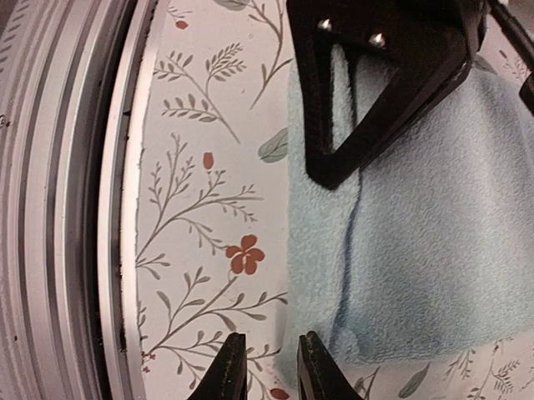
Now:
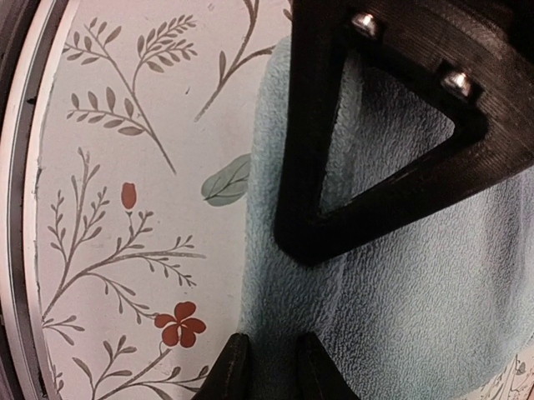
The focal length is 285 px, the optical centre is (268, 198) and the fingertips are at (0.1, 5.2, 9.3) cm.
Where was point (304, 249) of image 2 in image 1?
[326, 177]
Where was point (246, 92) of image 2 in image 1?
[282, 88]
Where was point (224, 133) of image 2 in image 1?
[270, 115]
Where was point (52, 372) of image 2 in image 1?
[137, 308]
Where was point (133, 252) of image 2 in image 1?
[211, 199]
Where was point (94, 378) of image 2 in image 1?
[173, 310]
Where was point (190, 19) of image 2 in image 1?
[238, 45]
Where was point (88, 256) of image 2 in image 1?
[178, 205]
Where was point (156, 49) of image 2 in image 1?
[218, 67]
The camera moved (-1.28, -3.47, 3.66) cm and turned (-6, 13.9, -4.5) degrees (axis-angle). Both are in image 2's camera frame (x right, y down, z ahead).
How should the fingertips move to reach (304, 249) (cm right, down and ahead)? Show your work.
In image 1: (326, 177)
Lens distortion: small
Without the rotation = (326, 177) rotated by (6, -13.9, 4.5) degrees = (259, 149)
Disparity in y = 149 − 249 = -100 px
Pixels from centre = 149 − 198 = -49 px
Depth = (focal length × move down − pixels from centre × move ahead) ÷ disparity = (285 × (-3.47) − (-49) × 3.66) ÷ (-100) = (-988.95 − (-179.34)) ÷ (-100) = -809.61 ÷ (-100) = 8.1 cm
Right of the camera = (x − centre x) × depth ÷ focal length = (304 − 268) × 8.1 ÷ 285 = 1.0 cm
Down from the camera = (y − centre y) × depth ÷ focal length = (249 − 198) × 8.1 ÷ 285 = 1.4 cm
Offset = (right, down, depth) − fingertips = (1.0, 1.4, 8.1) − (0.1, 5.2, 9.3) = (0.9, -3.8, -1.2) cm
Between the fingers? no
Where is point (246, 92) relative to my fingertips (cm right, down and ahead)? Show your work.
In image 1: (282, 88)
Lens distortion: too large to triangulate
Depth by eye ≈ 9.3 cm
Right of the camera = (x − centre x) × depth ÷ focal length = (246 − 268) × 9.3 ÷ 285 = -0.7 cm
Down from the camera = (y − centre y) × depth ÷ focal length = (92 − 198) × 9.3 ÷ 285 = -3.5 cm
Offset = (right, down, depth) − fingertips = (-0.7, -3.5, 9.3) − (0.1, 5.2, 9.3) = (-0.8, -8.7, 0.0) cm
Between the fingers? no
